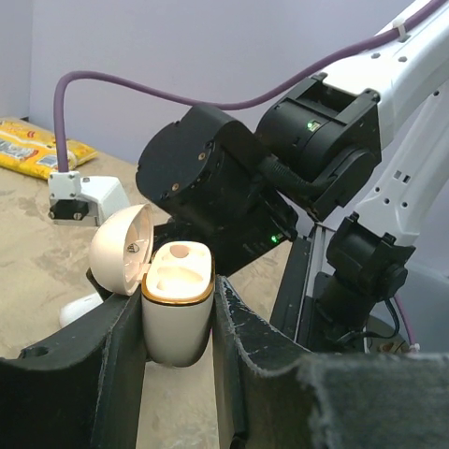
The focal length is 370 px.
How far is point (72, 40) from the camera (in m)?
0.785
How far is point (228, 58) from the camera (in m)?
0.687
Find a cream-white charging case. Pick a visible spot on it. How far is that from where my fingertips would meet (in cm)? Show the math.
Where the fingertips would meet: at (180, 287), depth ≈ 14.8 cm
Cream-white charging case: at (177, 280), depth ≈ 11.8 cm
Ahead = object depth − fingertip depth = 11.8 − 14.8 = -3.0 cm
Right of the fingertips ≈ 0.1 cm
Down from the fingertips ≈ -0.7 cm
Distance = √(ahead² + right² + down²) = √((-3.0)² + 0.1² + (-0.7)²) = 3.1 cm
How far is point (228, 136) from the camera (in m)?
0.202
